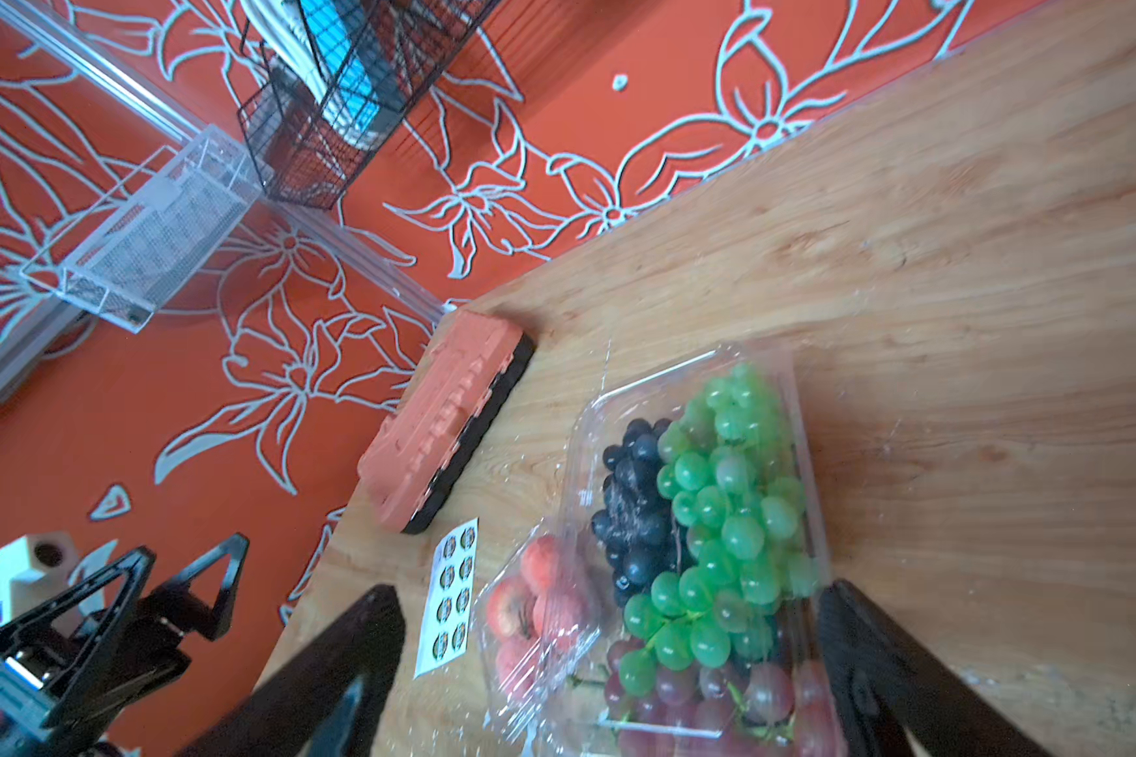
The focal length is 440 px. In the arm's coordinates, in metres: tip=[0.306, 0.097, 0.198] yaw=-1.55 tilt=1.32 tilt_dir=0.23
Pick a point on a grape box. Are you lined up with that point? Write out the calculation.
Grape box: pixel (712, 517)
Going straight down, the gripper lands at: (875, 721)
Error right in the image ~ -0.027 m
Error up in the image ~ 0.069 m
Image right, in the arm's axes = (cos(yaw), sin(yaw)) = (cos(-1.55), sin(-1.55)) = (0.021, -1.000)
Image up, in the arm's axes = (-sin(yaw), cos(yaw)) = (1.000, 0.021)
Move = error right * image right + error up * image up = -0.027 * (0.021, -1.000) + 0.069 * (1.000, 0.021) = (0.068, 0.028) m
Goal = tip + move = (0.306, 0.097) + (0.068, 0.028) = (0.374, 0.125) m
Length of the move = sqrt(0.068**2 + 0.028**2) = 0.074 m
Lined up (within 0.02 m)? 0.074 >= 0.02, so no
